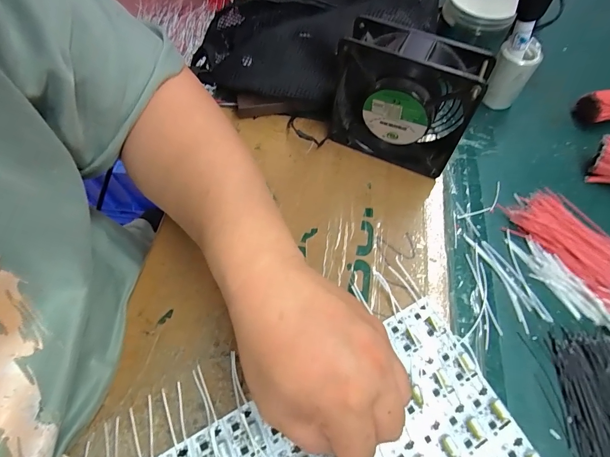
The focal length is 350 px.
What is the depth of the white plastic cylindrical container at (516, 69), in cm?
39.7
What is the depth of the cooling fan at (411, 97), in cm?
32.4
